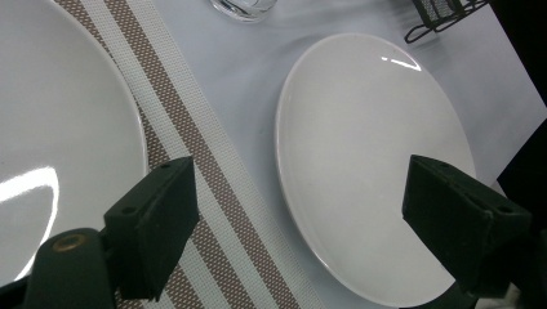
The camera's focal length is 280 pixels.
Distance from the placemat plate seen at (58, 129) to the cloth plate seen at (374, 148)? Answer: 8.1 inches.
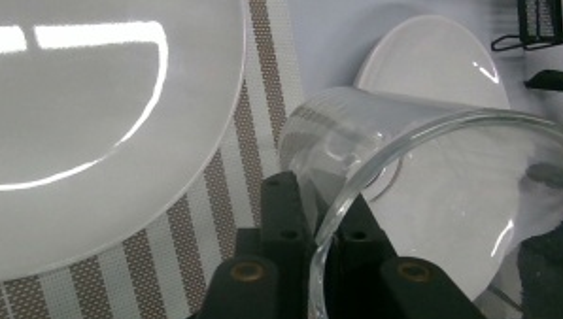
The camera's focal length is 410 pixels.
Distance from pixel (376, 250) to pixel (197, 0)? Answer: 6.1 inches.
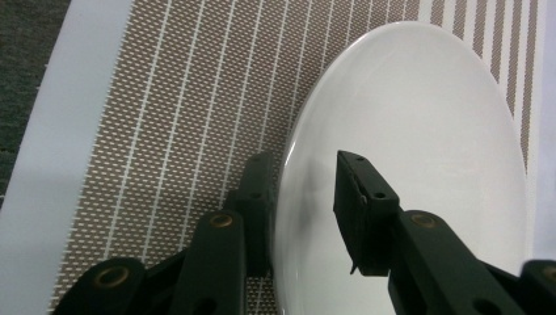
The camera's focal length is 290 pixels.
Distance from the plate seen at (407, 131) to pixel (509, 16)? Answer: 6.2 inches.
